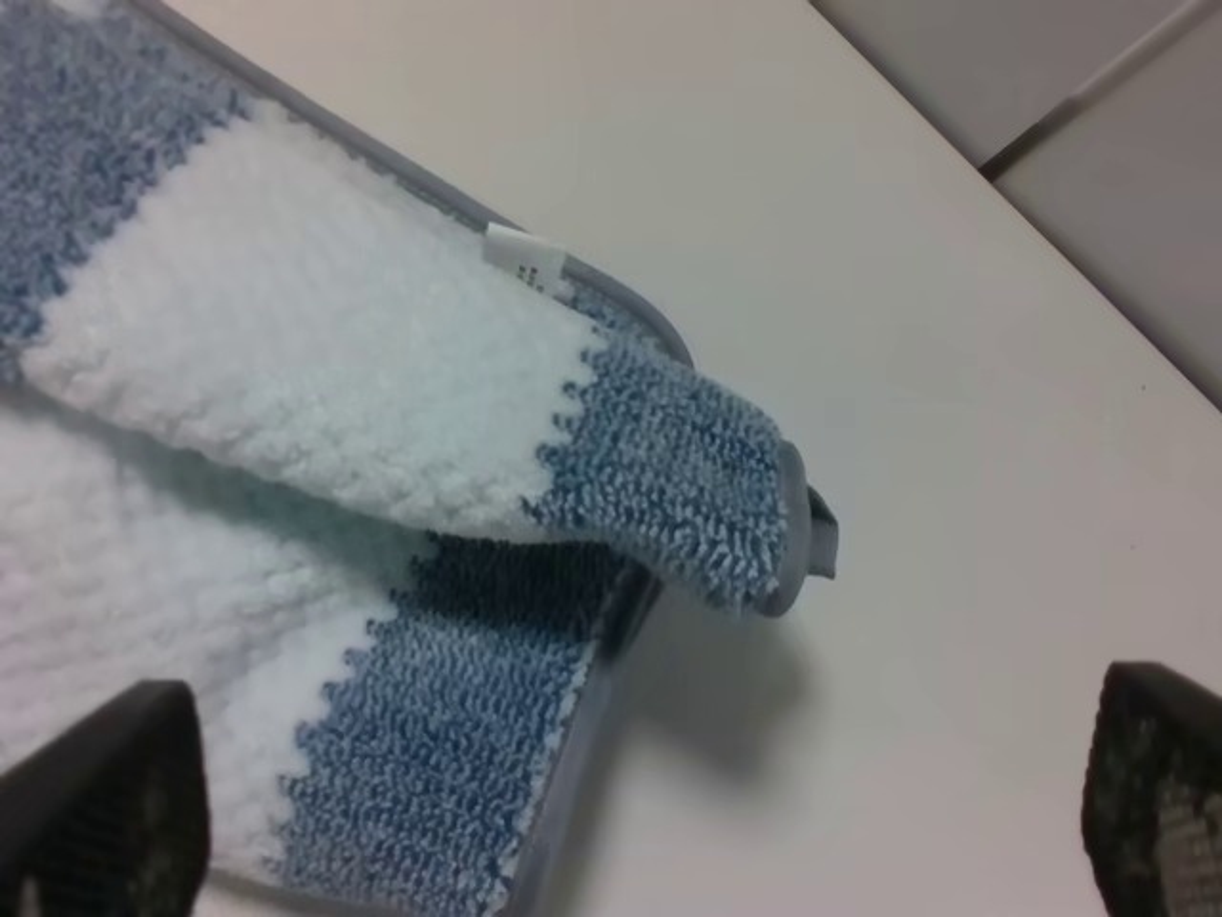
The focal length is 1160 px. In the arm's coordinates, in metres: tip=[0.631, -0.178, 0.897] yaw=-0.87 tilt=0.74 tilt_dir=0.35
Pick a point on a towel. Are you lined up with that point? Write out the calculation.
Towel: at (337, 478)
Spot straight below the gripper: (432, 777)
Gap right in the picture ≈ -0.024 m
Gap up in the picture ≈ 0.052 m
Picture right, in the arm's axes = (cos(yaw), sin(yaw)) = (cos(-0.87), sin(-0.87)) = (0.645, -0.764)
Picture up, in the arm's axes = (-sin(yaw), cos(yaw)) = (0.764, 0.645)
Move = gap right × picture right + gap up × picture up = -0.024 × (0.645, -0.764) + 0.052 × (0.764, 0.645) = (0.024, 0.052) m
Goal = tip + move = (0.631, -0.178) + (0.024, 0.052) = (0.655, -0.126) m
Length of the move = √(0.024² + 0.052²) = 0.057 m
Lined up (within 0.02 m)? 0.057 ≥ 0.02, so no
